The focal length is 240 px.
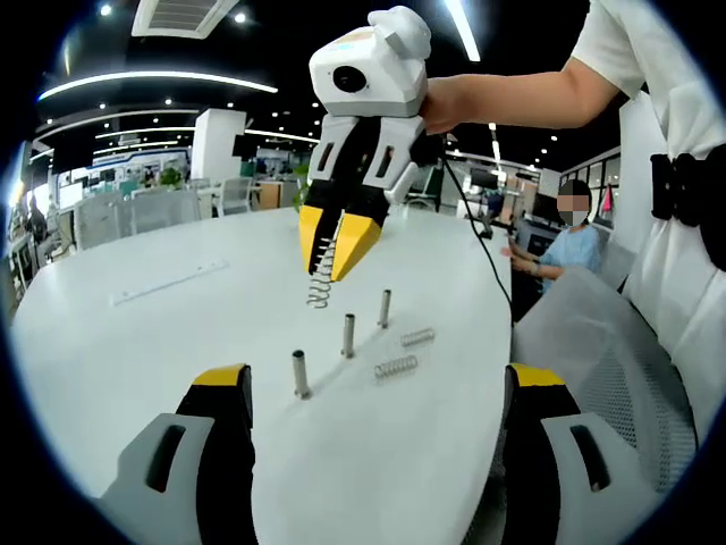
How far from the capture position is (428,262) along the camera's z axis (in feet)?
2.150

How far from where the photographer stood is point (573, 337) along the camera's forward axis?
21.5 centimetres

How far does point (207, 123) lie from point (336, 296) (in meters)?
6.183

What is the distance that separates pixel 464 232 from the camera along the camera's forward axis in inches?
47.12

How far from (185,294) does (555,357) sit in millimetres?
586

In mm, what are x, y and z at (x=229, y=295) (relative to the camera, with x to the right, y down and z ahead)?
(-250, 50, 363)

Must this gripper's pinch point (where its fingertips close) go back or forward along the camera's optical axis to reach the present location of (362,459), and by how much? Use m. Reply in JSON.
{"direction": "forward", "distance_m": 0.039}

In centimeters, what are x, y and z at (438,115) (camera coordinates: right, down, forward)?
(5.6, -12.9, 17.0)

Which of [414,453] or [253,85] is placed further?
[253,85]

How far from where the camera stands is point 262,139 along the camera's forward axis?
5.492 meters

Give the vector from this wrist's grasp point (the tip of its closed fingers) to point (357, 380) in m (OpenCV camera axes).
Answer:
(-0.020, 0.067, 0.129)

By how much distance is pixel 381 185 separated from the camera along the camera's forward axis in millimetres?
147

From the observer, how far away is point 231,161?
4723 mm

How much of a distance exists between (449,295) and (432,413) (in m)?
0.295

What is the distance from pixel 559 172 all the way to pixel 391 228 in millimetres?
6305

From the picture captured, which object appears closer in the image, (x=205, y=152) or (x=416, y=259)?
(x=416, y=259)

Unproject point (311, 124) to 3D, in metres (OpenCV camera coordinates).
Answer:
(-1.669, -3.854, 5.540)

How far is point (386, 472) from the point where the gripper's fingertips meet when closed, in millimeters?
113

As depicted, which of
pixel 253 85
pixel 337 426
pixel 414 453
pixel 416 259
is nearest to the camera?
pixel 414 453

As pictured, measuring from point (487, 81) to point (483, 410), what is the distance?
0.339m

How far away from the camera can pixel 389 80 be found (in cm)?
11.1

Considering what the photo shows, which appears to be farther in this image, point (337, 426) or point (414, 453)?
point (337, 426)

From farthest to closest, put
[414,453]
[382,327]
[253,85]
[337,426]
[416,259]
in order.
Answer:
1. [253,85]
2. [416,259]
3. [382,327]
4. [337,426]
5. [414,453]

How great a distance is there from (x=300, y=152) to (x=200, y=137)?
2839 millimetres

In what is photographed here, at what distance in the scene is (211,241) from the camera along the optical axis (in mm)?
623

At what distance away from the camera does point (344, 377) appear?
0.246m

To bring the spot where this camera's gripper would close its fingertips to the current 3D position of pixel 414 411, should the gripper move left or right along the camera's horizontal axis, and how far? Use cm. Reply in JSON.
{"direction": "right", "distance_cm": 3.8}
